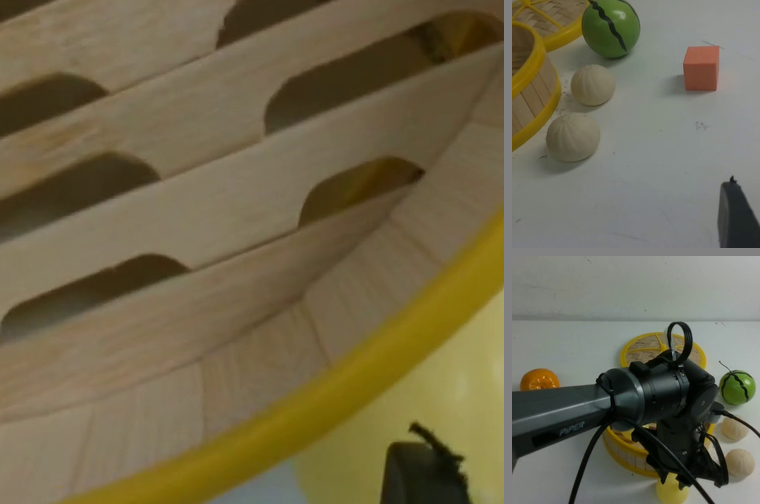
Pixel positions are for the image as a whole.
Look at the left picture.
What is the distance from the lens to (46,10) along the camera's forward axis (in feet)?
0.40

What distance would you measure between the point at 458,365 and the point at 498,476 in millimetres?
17

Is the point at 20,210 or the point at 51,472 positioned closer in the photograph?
the point at 51,472

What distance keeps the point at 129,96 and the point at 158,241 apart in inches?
0.83

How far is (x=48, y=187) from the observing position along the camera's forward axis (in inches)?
5.05

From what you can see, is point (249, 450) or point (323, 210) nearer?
point (249, 450)

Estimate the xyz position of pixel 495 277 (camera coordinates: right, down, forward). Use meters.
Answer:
(0.025, 0.003, 0.093)

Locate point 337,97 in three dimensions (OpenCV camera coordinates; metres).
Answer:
(0.012, -0.022, 0.128)

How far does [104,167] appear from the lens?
0.13 metres

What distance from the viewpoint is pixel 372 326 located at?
3.89 inches

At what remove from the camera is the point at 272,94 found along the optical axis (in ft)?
0.41

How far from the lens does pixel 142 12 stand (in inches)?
4.80

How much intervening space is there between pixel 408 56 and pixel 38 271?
6.1cm

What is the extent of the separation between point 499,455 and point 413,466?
0.096 feet

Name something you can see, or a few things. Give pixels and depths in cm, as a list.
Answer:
- pale yellow round toy bun (489, 365): 13.1 cm

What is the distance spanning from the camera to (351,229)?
12.7 centimetres

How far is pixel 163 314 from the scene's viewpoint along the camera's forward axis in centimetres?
12.8
